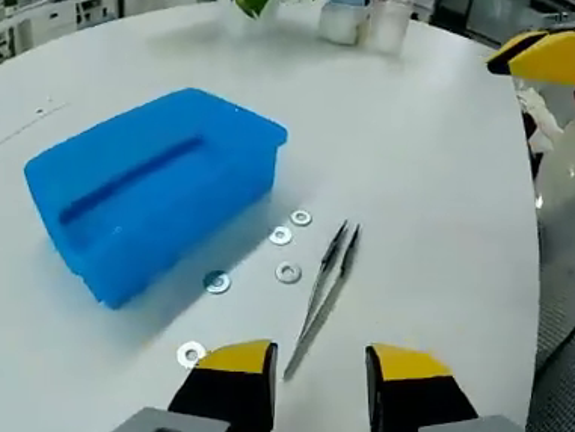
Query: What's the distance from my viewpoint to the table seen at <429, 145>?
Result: 33.3 centimetres from the camera.
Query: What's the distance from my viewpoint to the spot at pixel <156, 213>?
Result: 15.7 centimetres from the camera.
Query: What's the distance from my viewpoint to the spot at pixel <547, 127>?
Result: 68.2 centimetres from the camera.
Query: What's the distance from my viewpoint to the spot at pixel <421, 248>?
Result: 22.0 centimetres from the camera.
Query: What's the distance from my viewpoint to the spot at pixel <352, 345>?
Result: 16.5 centimetres from the camera.
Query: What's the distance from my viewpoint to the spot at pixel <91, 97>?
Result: 36.0 centimetres from the camera.
